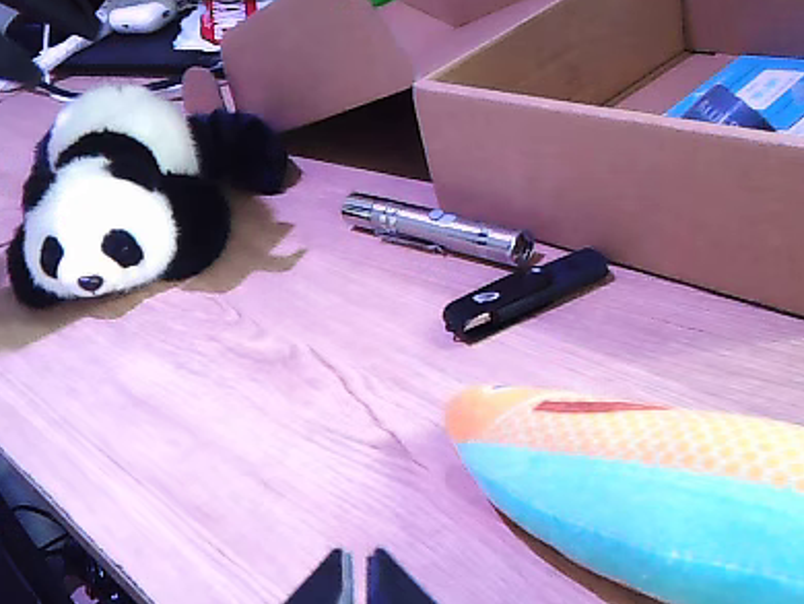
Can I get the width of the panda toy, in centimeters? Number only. 11.5
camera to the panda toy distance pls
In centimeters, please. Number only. 46.6
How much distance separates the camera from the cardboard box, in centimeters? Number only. 47.8
